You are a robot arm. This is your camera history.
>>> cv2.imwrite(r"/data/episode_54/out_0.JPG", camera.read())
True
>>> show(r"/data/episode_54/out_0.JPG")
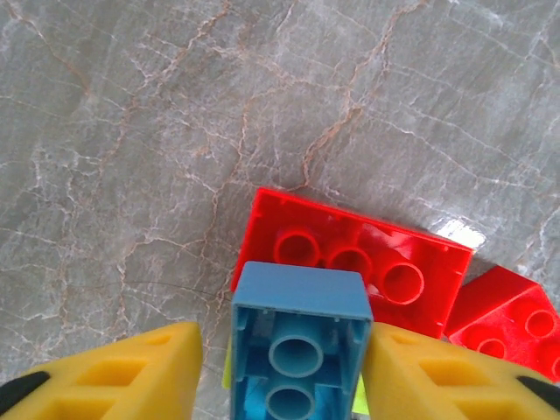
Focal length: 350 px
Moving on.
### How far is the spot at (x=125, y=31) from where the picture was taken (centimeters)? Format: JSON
{"answer_cm": 11.4}

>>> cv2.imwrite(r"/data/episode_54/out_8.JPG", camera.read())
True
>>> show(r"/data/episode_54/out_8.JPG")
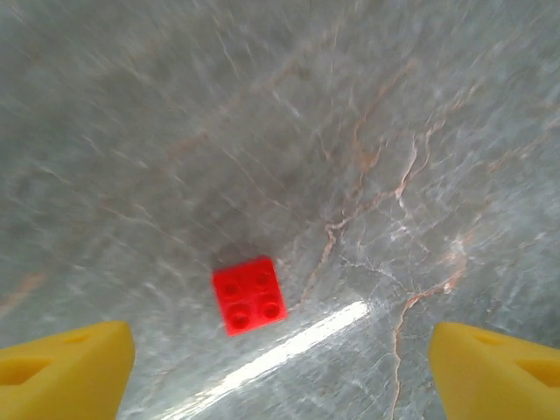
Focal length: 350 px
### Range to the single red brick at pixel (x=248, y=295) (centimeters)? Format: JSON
{"answer_cm": 17.1}

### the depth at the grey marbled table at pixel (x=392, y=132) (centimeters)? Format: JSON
{"answer_cm": 20.7}

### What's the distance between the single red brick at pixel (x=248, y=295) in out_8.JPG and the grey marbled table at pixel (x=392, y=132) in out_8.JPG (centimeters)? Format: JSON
{"answer_cm": 12.8}

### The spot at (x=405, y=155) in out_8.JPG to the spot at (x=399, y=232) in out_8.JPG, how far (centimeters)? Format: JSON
{"answer_cm": 4.7}

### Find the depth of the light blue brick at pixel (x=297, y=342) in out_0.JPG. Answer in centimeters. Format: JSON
{"answer_cm": 8.7}

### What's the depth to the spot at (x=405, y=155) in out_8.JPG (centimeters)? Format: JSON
{"answer_cm": 20.8}

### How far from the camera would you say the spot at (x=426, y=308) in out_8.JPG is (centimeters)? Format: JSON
{"answer_cm": 20.7}

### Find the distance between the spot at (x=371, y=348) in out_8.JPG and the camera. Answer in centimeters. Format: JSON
{"answer_cm": 20.0}

